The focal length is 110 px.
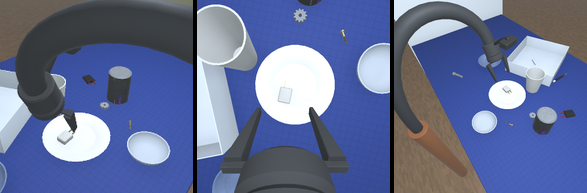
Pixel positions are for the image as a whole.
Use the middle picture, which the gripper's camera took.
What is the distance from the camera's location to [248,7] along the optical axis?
0.26 meters

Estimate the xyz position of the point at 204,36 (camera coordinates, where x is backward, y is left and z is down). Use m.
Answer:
(-0.176, 0.154, -0.103)

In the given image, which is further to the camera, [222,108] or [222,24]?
[222,108]

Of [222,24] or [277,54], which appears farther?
[277,54]

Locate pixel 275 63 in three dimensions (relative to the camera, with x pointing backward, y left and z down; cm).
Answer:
(-25.9, 4.6, -7.9)

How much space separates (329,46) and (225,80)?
0.27 metres

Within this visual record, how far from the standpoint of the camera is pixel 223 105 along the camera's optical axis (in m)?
0.23

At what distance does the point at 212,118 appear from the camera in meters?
0.26

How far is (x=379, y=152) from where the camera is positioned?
0.29m

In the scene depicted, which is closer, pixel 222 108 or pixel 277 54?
pixel 222 108

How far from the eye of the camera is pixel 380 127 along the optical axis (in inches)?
11.49

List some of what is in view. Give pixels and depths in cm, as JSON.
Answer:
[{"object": "gear", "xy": [301, 14], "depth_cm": 26.2}, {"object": "cup", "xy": [221, 38], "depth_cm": 20.8}, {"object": "charger", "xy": [285, 94], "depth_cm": 25.3}, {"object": "bolt", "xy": [343, 36], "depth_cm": 27.0}, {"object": "plate", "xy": [303, 83], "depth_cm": 27.2}, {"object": "bowl", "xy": [382, 68], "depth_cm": 28.2}]

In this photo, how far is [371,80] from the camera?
0.28 meters

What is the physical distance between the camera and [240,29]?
0.648 feet

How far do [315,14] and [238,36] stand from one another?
0.627 ft

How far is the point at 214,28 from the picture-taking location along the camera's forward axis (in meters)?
0.18

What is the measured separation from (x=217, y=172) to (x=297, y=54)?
362 mm

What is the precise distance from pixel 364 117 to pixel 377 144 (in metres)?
0.08
